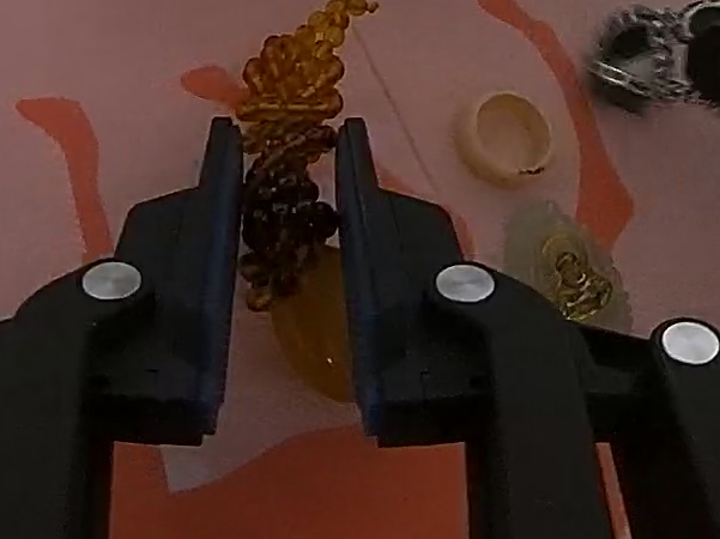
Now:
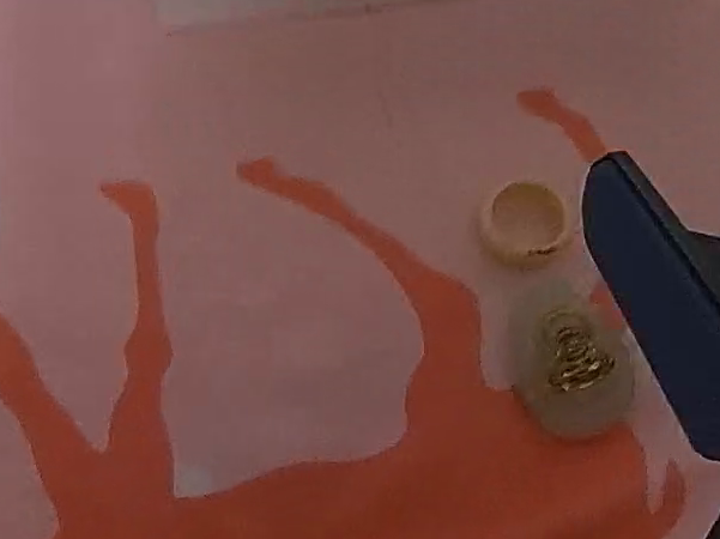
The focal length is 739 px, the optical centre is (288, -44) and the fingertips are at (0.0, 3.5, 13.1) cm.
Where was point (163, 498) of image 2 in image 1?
[157, 492]
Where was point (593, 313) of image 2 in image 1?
[584, 237]
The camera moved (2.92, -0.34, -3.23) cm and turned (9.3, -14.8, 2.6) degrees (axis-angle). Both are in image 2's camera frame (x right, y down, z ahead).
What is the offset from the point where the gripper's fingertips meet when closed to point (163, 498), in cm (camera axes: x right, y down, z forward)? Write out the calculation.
In image 1: (157, 492)
Lens distortion: large, but it mostly cancels out here
Corrected for the turn = (157, 492) rotated by (-9.3, 14.8, -2.6) degrees = (375, 697)
Shift in x = 375 − 163 = 212 px
Pixels from centre = 375 − 288 = 87 px
Depth = (focal length × move right − pixels from centre × move ahead) / shift = (739 × 2.92 − 87 × (-3.23)) / 212 = (2157.88 − (-281.01)) / 212 = 2438.89 / 212 = 11.5 cm
Right of the camera ≈ -2.5 cm
Down from the camera ≈ 10.7 cm
From the fingertips = (right, down, depth) − fingertips = (-2.5, 10.7, 11.5) − (0.0, 3.5, 13.1) = (-2.5, 7.2, -1.6) cm
Is that point where the fingertips would close? no
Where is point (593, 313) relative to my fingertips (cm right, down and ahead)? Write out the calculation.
In image 1: (584, 237)
Lens distortion: large, but it mostly cancels out here
Corrected for the turn = (584, 237) rotated by (-9.3, 14.8, -2.6) degrees = (899, 426)
Shift in x = 899 − 593 = 306 px
Pixels from centre = 899 − 288 = 611 px
Depth = (focal length × move right − pixels from centre × move ahead) / shift = (739 × 2.92 − 611 × (-3.23)) / 306 = (2157.88 − (-1973.53)) / 306 = 4131.41 / 306 = 13.5 cm
Right of the camera ≈ 6.5 cm
Down from the camera ≈ 7.6 cm
From the fingertips = (right, down, depth) − fingertips = (6.5, 7.6, 13.5) − (0.0, 3.5, 13.1) = (6.5, 4.1, 0.4) cm
Is that point where the fingertips would close? no
